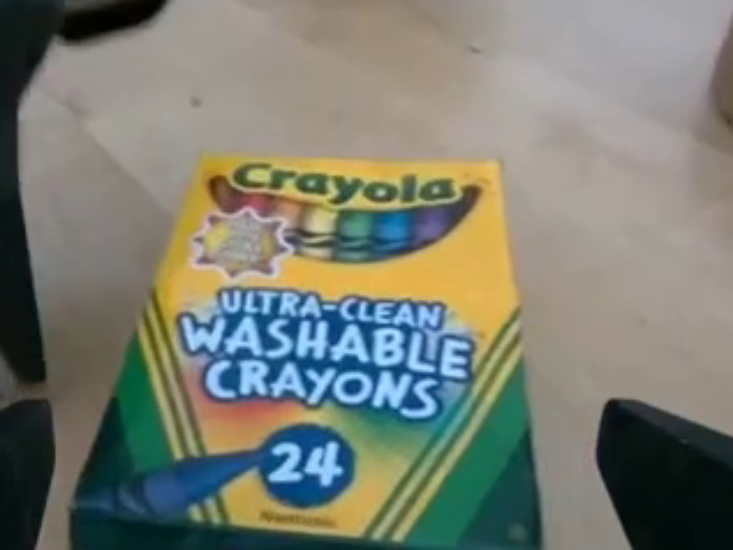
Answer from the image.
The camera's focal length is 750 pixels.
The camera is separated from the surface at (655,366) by 169mm.
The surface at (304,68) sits 273mm from the camera.
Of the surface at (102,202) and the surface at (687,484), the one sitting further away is the surface at (102,202).
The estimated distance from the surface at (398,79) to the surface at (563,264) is 104mm.
